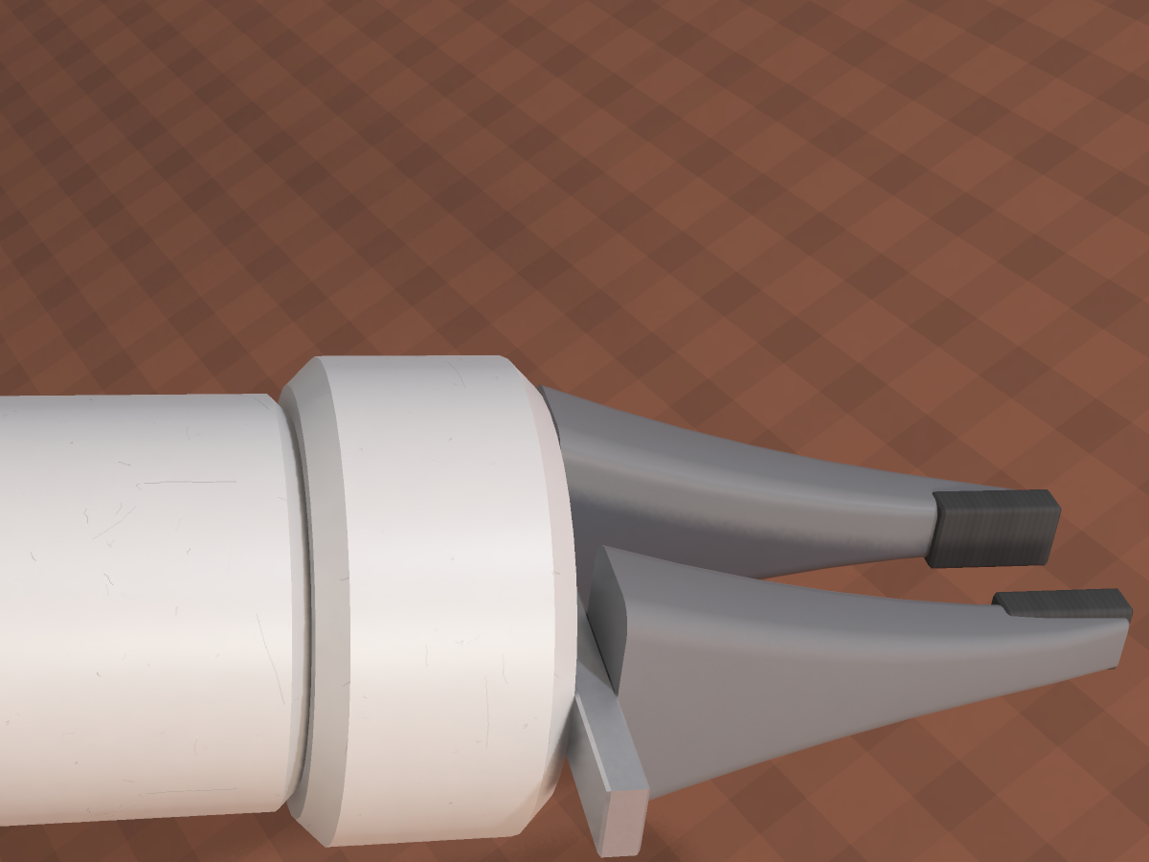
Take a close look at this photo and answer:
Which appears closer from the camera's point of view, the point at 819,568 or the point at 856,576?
the point at 819,568

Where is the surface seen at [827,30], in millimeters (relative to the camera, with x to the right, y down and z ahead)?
(77, -122, 667)

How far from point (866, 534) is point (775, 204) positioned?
0.880ft

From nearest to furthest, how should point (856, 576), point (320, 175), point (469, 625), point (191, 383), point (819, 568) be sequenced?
point (469, 625), point (819, 568), point (856, 576), point (191, 383), point (320, 175)

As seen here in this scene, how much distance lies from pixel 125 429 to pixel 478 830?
3.03 inches

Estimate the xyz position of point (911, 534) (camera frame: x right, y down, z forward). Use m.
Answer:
(0.056, 0.017, 0.363)

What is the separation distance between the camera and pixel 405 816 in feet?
1.018

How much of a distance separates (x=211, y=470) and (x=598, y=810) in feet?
0.231

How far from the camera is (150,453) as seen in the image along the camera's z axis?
30.2 centimetres

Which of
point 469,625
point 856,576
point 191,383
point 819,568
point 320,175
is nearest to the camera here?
point 469,625

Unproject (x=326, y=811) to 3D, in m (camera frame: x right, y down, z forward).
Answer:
(-0.035, 0.053, 0.309)

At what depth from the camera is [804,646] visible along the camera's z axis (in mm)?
315

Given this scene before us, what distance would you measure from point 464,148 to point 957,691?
0.398 meters

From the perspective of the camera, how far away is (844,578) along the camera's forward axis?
50.9 centimetres

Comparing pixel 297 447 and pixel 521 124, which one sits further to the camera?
pixel 521 124

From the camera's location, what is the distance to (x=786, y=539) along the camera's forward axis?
0.358 metres

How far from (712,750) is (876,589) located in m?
0.190

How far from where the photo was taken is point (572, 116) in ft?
2.251

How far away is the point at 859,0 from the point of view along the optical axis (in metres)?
0.672

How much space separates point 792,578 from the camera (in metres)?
0.515

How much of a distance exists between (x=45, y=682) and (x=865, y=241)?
1.131 feet

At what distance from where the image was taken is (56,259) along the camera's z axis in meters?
0.743

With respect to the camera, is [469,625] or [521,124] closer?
[469,625]
